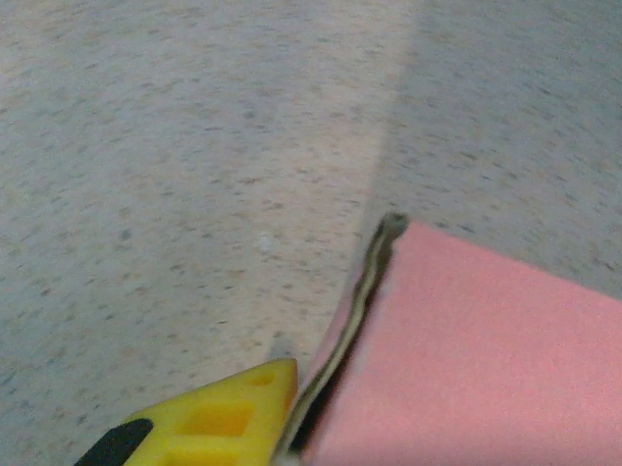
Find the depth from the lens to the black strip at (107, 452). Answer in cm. approximately 5.6 cm
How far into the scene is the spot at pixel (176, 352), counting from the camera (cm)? approximately 16.3 cm
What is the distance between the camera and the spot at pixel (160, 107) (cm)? approximately 20.9 cm
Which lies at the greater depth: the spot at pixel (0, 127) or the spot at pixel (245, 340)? the spot at pixel (0, 127)
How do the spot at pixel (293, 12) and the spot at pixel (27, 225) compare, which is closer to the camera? the spot at pixel (27, 225)
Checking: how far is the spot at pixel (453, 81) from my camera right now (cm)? approximately 21.0 cm
